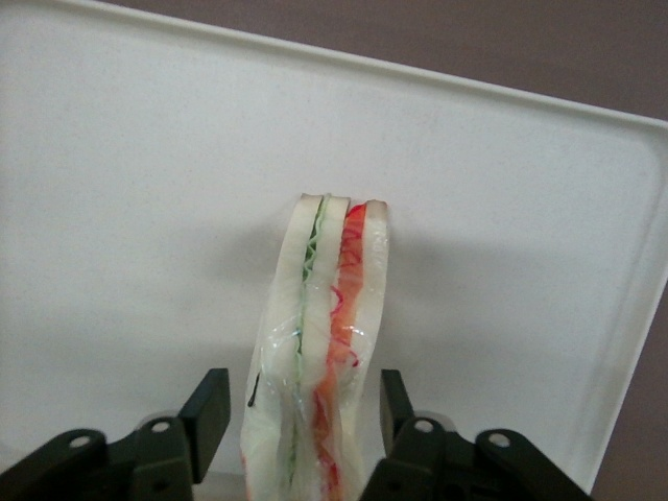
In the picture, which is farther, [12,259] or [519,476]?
[12,259]

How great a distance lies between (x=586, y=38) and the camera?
0.20 metres

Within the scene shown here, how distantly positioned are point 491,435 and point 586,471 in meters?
0.21

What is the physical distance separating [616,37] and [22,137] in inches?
11.83

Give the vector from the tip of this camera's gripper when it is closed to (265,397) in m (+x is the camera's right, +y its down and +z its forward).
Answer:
(-0.017, 0.006, 0.003)

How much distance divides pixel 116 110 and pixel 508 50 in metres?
0.20

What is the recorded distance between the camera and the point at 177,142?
0.668ft

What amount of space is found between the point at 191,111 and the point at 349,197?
9.0 centimetres

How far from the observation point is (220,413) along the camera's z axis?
14.4 centimetres

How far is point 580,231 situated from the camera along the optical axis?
0.22 m

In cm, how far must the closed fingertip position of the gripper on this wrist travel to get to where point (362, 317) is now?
3.6

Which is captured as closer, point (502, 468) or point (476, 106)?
point (502, 468)

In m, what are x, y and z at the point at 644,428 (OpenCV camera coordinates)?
(0.193, 0.108, 0.252)

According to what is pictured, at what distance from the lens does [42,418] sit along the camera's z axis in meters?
0.23

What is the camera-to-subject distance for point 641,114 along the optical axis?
21.0 cm

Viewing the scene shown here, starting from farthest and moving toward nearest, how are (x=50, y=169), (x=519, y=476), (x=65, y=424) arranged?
1. (x=65, y=424)
2. (x=50, y=169)
3. (x=519, y=476)

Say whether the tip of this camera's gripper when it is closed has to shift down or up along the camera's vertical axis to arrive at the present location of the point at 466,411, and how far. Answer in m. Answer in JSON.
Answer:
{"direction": "down", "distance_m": 0.041}

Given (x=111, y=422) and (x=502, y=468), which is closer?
(x=502, y=468)

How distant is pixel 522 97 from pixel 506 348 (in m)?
0.14

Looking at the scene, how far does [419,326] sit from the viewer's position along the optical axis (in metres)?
0.23

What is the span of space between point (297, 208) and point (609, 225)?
0.17 m

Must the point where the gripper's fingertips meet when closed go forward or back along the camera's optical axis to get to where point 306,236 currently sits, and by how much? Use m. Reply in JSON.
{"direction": "forward", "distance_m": 0.032}

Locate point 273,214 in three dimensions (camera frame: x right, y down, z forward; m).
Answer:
(-0.033, -0.022, 0.213)

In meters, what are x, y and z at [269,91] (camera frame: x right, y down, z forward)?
(-0.033, -0.082, 0.200)

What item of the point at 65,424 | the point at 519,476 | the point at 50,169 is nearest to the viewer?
the point at 519,476

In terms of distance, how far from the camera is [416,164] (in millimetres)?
210

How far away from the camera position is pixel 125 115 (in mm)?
200
